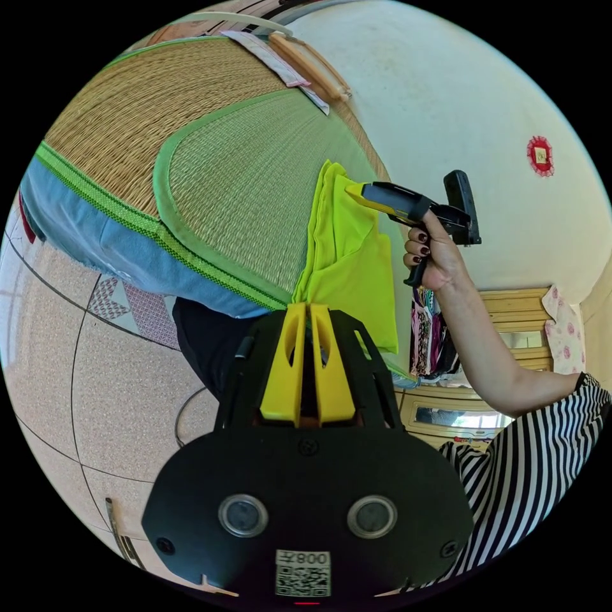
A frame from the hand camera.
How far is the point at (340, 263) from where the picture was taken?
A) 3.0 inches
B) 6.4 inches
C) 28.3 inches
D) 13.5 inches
D

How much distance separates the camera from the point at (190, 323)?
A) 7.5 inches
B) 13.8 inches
B

